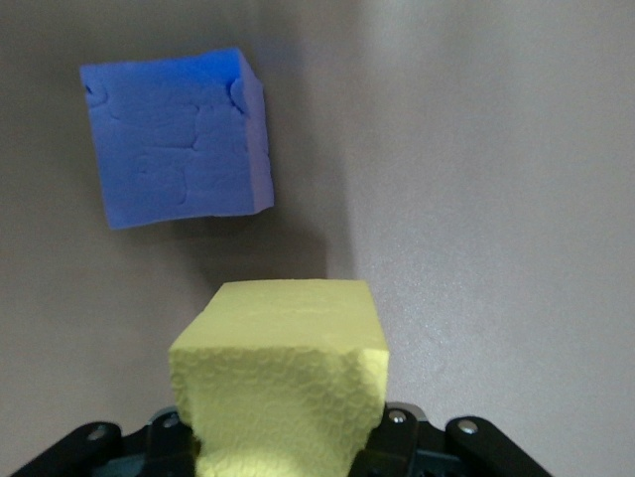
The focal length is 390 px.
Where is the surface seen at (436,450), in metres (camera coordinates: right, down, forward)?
(0.032, 0.058, 0.105)

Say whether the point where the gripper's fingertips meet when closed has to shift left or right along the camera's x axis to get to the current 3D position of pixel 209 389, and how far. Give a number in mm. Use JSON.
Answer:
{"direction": "left", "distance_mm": 19}

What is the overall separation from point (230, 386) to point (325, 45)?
0.168 metres

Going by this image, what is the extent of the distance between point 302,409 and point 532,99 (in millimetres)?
189

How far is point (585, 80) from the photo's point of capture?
0.640 feet

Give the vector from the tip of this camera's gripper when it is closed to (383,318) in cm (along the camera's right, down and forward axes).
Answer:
(4.6, -1.7, 4.8)

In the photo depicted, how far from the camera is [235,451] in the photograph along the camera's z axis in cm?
10.5

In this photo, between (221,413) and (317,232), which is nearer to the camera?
(221,413)

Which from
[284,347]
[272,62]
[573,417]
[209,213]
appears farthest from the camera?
[573,417]

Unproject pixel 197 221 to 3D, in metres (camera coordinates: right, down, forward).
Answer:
(-0.065, -0.010, 0.205)

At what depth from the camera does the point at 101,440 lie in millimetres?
104

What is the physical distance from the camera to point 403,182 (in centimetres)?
20.3

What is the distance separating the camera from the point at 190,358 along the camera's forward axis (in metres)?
0.101

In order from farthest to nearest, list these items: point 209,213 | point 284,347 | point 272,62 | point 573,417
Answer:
point 573,417 → point 272,62 → point 209,213 → point 284,347

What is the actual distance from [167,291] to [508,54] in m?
0.219

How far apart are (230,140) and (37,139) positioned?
0.130 meters

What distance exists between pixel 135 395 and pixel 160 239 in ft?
0.301

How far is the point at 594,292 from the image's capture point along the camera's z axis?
209mm

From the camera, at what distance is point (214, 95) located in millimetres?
142

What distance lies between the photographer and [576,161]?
200 millimetres

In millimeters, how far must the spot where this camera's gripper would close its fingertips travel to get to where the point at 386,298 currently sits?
72

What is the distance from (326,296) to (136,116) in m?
0.099

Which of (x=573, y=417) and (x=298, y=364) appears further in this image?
(x=573, y=417)

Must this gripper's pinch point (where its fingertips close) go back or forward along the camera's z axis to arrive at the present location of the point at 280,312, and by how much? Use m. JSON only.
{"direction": "back", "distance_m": 0.039}

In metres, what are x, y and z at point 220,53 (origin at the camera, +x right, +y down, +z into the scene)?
(-0.037, -0.069, 0.141)

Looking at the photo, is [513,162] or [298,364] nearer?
[298,364]

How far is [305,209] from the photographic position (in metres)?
0.205
